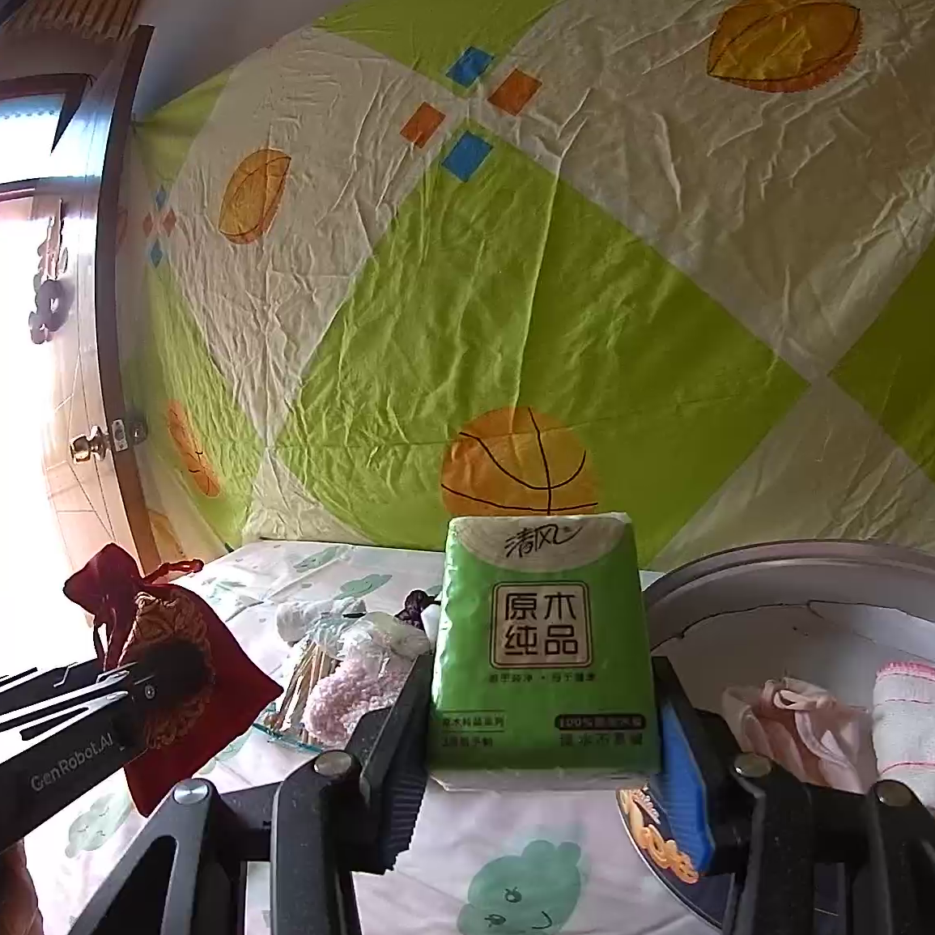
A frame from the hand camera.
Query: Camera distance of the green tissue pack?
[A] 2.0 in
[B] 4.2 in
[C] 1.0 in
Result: B
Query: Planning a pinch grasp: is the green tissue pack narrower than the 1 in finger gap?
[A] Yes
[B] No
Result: B
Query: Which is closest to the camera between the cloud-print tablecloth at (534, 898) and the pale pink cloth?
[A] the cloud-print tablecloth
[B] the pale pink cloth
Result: A
